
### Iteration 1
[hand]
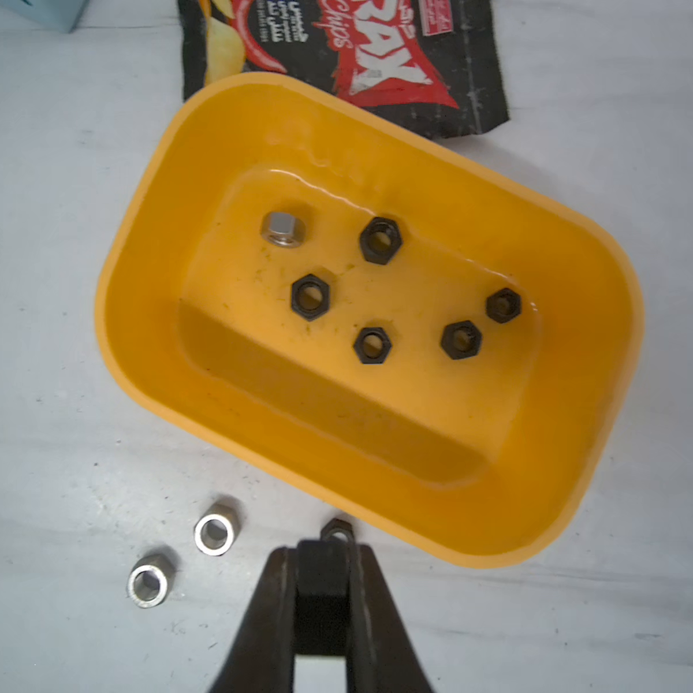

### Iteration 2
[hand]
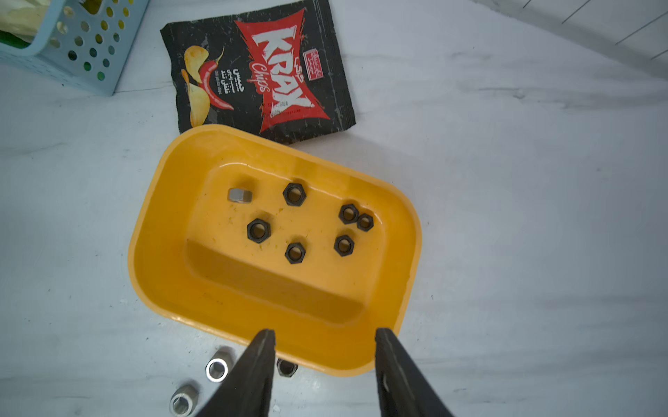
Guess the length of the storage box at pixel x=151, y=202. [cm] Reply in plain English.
About 24.4 centimeters.
